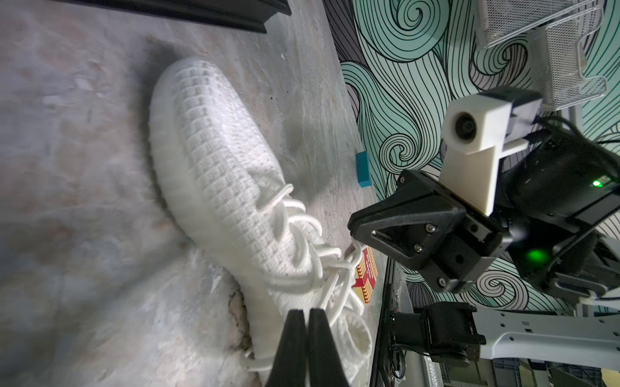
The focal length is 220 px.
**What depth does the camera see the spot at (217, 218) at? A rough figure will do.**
0.12 meters

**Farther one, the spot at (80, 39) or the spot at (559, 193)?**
the spot at (559, 193)

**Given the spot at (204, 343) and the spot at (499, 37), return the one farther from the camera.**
the spot at (499, 37)

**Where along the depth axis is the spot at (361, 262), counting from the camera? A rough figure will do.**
0.34 meters

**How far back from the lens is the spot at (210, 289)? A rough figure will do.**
0.14 meters

